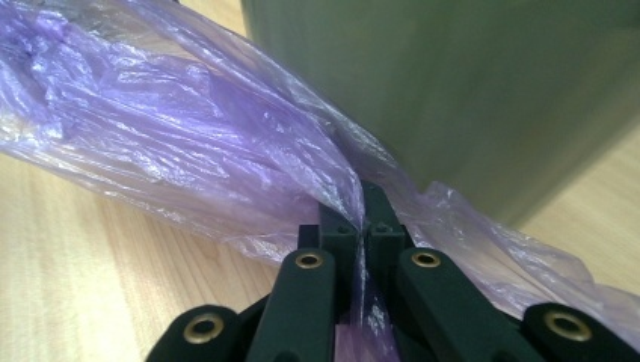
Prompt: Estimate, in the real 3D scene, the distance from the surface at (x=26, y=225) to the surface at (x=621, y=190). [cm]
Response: That's roughly 33.1 cm.

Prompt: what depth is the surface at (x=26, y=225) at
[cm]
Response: Maybe 16.1 cm.

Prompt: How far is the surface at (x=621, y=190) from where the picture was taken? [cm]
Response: It's 19.8 cm away.

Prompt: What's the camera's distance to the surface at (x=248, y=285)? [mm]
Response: I'd estimate 145 mm.

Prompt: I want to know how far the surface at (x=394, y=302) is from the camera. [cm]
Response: The camera is 7.6 cm from the surface at (x=394, y=302).

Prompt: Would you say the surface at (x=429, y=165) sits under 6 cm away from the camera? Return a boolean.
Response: False

